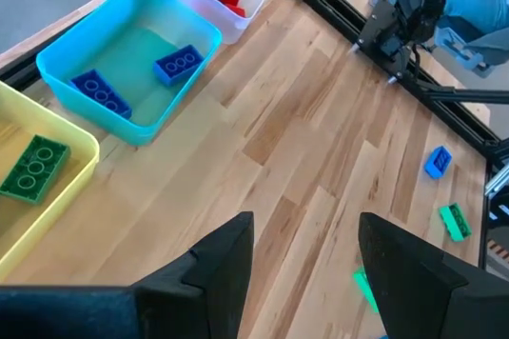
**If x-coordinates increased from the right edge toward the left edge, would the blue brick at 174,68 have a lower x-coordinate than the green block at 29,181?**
Yes.

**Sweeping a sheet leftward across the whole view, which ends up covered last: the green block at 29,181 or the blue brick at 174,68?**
The green block.

